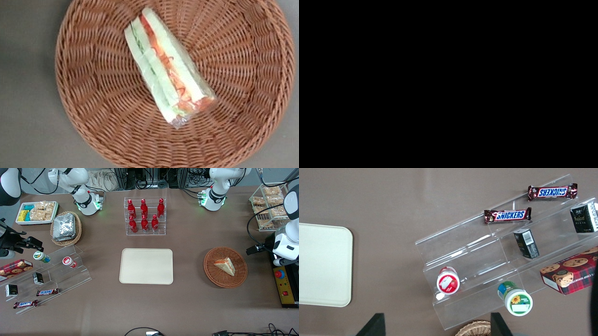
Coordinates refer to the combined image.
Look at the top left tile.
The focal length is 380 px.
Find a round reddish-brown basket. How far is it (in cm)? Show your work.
Position in the image: (91, 105)
Opposite edges: (55, 63), (294, 63)
Span in pixels = 294 - 55 = 239 px
Real span: about 29.2 cm
Depth = focal length * real span / span in pixels = 380 * 29.2 / 239 = 46.4 cm
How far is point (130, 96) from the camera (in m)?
0.518
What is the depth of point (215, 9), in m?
0.483
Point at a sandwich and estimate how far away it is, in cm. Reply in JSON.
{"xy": [166, 76], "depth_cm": 41.4}
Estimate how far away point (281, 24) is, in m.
0.446
